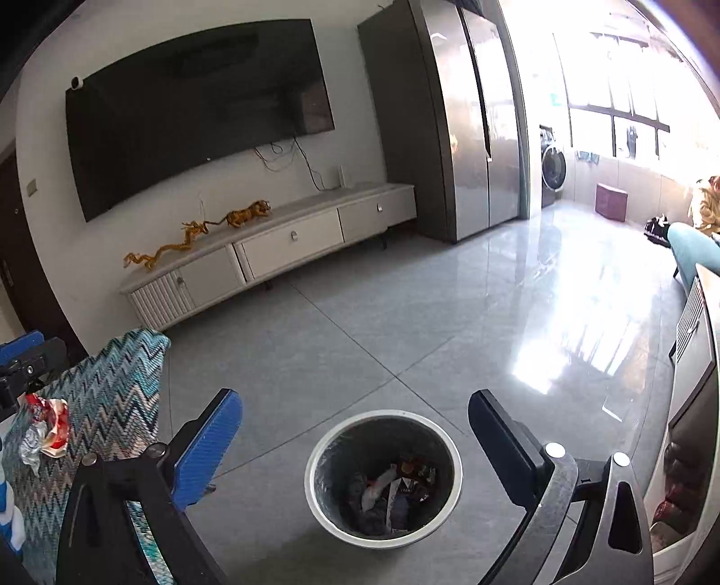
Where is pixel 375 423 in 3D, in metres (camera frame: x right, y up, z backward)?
(0.036, -0.199, -0.474)

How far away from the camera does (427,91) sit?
1.16 m

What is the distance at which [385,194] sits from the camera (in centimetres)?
159.2

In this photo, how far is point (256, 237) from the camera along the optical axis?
1303mm

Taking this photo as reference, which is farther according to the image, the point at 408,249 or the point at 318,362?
the point at 408,249

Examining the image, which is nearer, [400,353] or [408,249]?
[400,353]

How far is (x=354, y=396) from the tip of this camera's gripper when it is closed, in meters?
0.75

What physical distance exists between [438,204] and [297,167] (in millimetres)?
909

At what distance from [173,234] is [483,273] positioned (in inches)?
66.67

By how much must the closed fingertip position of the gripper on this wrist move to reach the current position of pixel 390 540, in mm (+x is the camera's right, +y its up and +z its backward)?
(47, -272, -152)

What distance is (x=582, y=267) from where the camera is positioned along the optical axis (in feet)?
4.04

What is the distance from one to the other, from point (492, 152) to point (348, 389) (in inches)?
69.14

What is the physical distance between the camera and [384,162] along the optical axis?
1818 millimetres

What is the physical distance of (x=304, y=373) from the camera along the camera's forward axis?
0.96 metres

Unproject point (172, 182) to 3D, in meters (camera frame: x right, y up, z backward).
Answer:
(-0.986, 0.704, -1.131)

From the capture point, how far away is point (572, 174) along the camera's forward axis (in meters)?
2.26

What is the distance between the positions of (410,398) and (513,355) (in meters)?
0.41

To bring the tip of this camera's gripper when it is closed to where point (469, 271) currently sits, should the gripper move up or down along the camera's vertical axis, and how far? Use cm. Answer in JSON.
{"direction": "up", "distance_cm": 25.7}

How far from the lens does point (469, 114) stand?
1.25m

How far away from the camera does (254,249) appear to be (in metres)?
1.32

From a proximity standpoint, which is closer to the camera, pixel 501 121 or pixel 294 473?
pixel 294 473

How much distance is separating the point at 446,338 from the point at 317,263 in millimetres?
1055

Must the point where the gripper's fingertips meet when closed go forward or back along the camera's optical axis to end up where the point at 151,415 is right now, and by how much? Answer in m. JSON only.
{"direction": "forward", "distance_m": 0.165}

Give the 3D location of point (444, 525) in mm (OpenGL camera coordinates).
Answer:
(203, -479, -464)

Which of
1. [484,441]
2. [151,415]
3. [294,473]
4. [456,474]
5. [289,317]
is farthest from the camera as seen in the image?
[289,317]

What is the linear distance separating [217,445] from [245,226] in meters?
1.42

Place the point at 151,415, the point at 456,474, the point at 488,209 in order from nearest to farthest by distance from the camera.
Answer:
the point at 151,415 → the point at 456,474 → the point at 488,209
